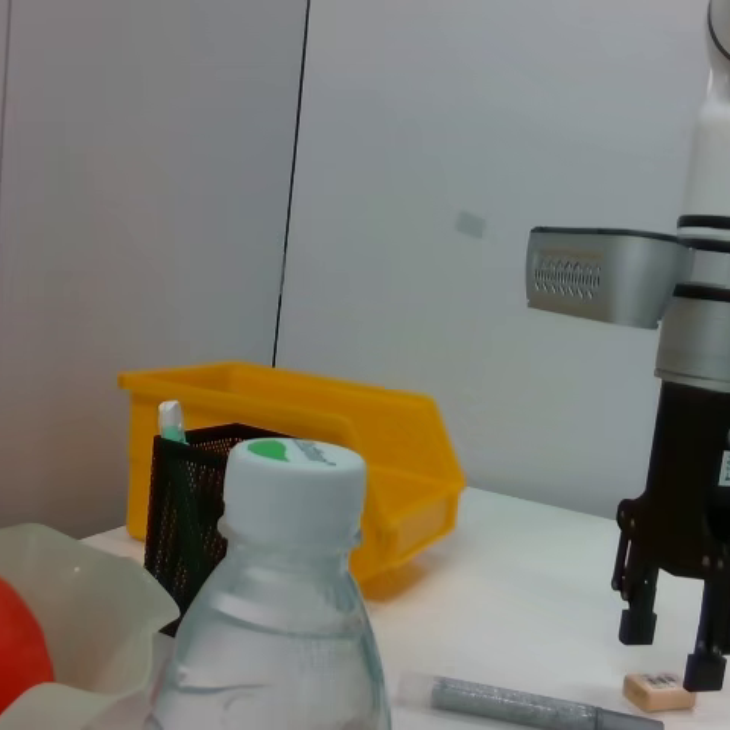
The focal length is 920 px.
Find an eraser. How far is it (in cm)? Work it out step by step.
Position in the image: (659, 694)
Edges: (624, 692), (694, 692)
Size in pixels = 694 - 624 = 70 px
Real size ≈ 3.6 cm
Depth = focal length × real size / size in pixels = 920 × 3.6 / 70 = 47.3 cm
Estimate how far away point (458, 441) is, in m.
0.943
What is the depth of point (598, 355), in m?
0.891
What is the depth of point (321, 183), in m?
0.956
